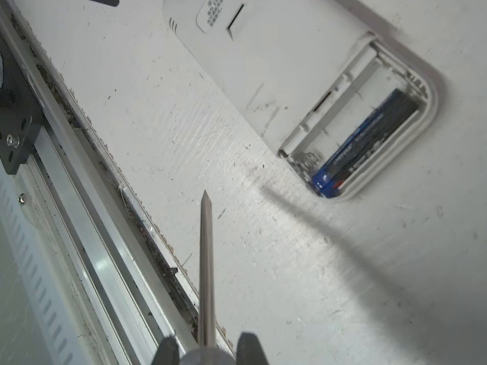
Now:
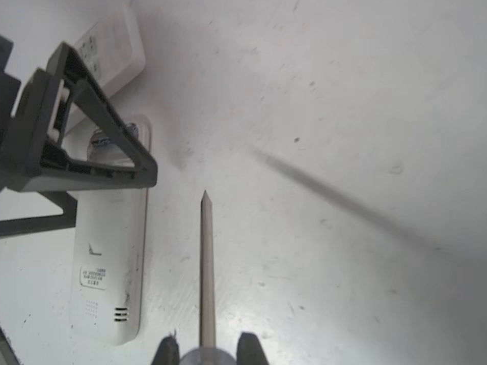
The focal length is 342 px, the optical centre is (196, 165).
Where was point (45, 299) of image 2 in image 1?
[135, 72]
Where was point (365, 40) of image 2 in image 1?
out of view
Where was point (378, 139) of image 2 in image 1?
out of view
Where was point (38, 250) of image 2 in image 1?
[126, 15]
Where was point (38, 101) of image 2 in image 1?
moved
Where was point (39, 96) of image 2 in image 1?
moved
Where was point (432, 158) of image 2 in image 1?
out of view
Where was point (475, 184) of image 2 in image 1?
out of view
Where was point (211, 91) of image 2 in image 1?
out of view
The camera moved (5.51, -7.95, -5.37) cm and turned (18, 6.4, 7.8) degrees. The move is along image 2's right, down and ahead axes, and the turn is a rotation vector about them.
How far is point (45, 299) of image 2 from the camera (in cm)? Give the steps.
Match in image 1: (135, 72)
Lens distortion: small, but non-square pixels can throw off triangulation
Depth by eye ≈ 26.7 cm
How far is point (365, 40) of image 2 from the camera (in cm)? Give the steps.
Match in image 1: out of view, so can't triangulate
Depth by eye ≈ 16.1 cm
